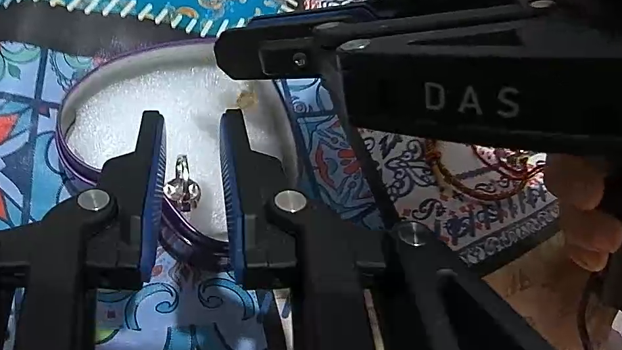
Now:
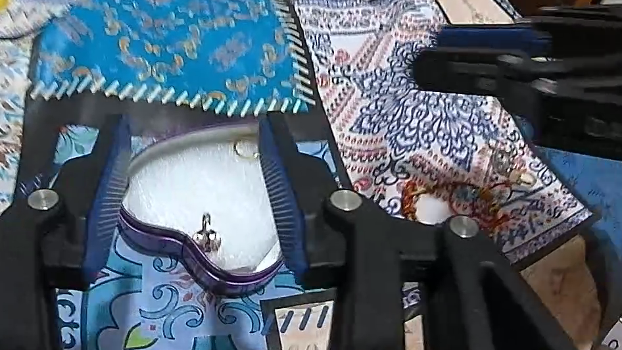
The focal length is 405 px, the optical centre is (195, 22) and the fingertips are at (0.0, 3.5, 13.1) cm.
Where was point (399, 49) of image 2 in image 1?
out of view
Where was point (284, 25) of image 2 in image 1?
out of view
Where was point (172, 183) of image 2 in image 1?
[133, 112]
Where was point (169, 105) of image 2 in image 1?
[129, 19]
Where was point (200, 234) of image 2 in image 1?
[173, 185]
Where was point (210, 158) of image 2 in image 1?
[182, 82]
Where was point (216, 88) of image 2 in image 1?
[187, 3]
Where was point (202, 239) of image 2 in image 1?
[176, 192]
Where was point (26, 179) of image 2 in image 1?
out of view
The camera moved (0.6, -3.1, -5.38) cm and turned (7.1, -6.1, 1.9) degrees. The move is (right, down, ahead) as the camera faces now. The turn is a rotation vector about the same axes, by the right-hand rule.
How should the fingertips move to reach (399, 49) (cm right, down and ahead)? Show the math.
Same point in image 1: out of view, so can't triangulate
Estimated depth ≈ 32.7 cm
Right of the camera ≈ 18.1 cm
Down from the camera ≈ 2.4 cm
Offset = (right, down, depth) − fingertips = (18.1, 2.4, 32.7) − (0.0, 3.5, 13.1) = (18.1, -1.1, 19.6) cm
Between the fingers? no
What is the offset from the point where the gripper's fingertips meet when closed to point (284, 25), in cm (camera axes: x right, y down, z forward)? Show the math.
Same point in image 1: out of view, so can't triangulate
Estimated depth ≈ 36.4 cm
Right of the camera = (x − centre x) × depth / focal length = (284 − 195) × 36.4 / 405 = 8.0 cm
Down from the camera = (y − centre y) × depth / focal length = (25 − 22) × 36.4 / 405 = 0.3 cm
Offset = (right, down, depth) − fingertips = (8.0, 0.3, 36.4) − (0.0, 3.5, 13.1) = (8.0, -3.2, 23.3) cm
Between the fingers? no
